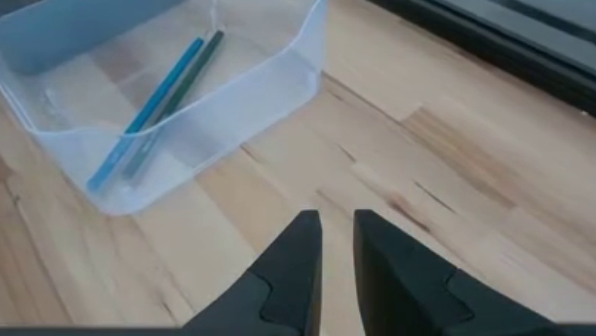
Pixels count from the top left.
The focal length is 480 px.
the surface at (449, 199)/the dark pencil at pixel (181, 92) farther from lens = dark pencil at pixel (181, 92)
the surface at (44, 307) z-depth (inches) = 10
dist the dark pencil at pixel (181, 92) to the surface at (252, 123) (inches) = 3
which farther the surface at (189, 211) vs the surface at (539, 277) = surface at (189, 211)
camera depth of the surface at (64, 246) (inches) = 11
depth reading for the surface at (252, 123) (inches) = 12
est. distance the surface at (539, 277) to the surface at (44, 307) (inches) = 10
